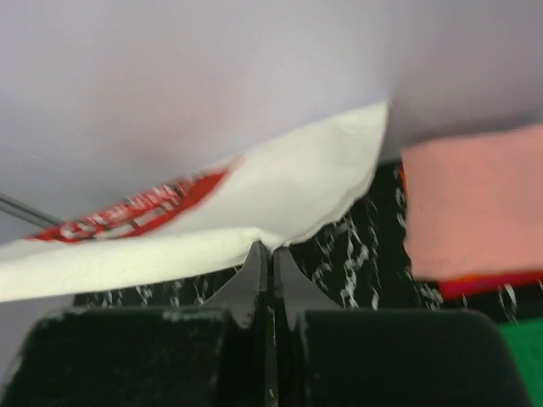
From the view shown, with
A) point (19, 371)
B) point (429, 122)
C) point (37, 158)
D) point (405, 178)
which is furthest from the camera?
point (37, 158)

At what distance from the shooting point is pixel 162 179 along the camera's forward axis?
72.6cm

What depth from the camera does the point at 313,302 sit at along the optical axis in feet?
0.272

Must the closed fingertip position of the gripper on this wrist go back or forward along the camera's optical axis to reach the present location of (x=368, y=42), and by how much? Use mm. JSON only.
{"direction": "forward", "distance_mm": 288}

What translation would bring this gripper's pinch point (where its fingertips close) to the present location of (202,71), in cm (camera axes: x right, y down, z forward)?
(-10.2, -21.4, 32.6)

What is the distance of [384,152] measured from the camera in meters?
0.652

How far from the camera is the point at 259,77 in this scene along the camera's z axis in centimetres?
48.6

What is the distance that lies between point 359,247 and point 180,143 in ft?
1.261

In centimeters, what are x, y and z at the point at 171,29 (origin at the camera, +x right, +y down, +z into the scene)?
(-13.0, -22.5, 41.6)

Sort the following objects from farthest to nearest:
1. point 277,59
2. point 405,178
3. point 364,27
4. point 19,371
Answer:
point 405,178 → point 277,59 → point 364,27 → point 19,371

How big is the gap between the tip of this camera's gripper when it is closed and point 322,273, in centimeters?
49.2

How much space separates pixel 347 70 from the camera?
0.477 meters

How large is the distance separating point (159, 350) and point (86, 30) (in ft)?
1.660

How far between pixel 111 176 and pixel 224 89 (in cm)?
36.5

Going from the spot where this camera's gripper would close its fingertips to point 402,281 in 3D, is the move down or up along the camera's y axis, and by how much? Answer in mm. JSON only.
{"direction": "down", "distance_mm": 105}

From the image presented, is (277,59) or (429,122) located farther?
(429,122)

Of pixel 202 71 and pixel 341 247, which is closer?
pixel 202 71

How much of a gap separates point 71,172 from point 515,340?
0.844 meters

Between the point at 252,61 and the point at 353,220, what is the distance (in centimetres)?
34.6

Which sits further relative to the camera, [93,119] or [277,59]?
[93,119]

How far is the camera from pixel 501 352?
0.105 feet

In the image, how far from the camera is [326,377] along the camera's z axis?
0.100 feet

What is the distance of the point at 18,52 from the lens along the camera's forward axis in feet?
1.450

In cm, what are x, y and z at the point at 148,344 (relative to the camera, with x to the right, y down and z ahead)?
(-1.2, 1.3, 3.2)

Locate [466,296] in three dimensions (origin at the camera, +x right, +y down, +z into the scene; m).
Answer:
(0.297, 0.138, 0.511)

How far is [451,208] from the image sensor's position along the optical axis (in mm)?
478

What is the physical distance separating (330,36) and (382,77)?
110mm
